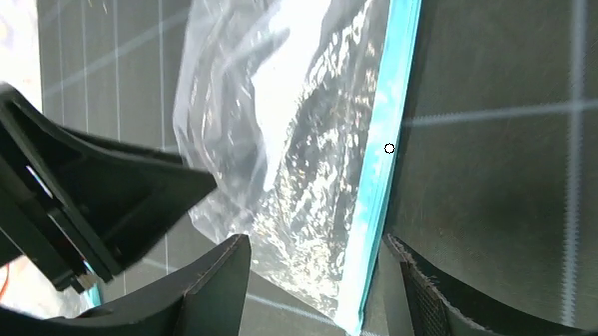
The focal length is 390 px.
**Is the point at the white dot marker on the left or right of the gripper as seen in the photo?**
Relative to the gripper, the point at the white dot marker is on the right.

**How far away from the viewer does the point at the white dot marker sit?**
The depth of the point at the white dot marker is 189mm.

